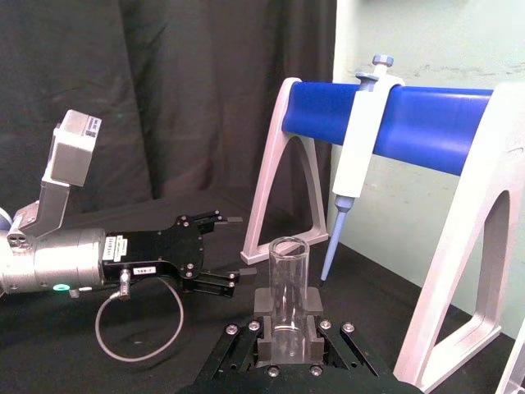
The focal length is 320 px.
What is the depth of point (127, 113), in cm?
66.6
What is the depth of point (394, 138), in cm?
30.9
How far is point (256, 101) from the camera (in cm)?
79.1
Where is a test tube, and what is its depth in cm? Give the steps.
Pixel: (289, 250)
Edge pixels: (272, 300), (306, 300)
Size in the image = 306 − 272 = 34 px
Real size ≈ 1.5 cm
Depth = focal length × real size / size in the image = 320 × 1.5 / 34 = 14.1 cm
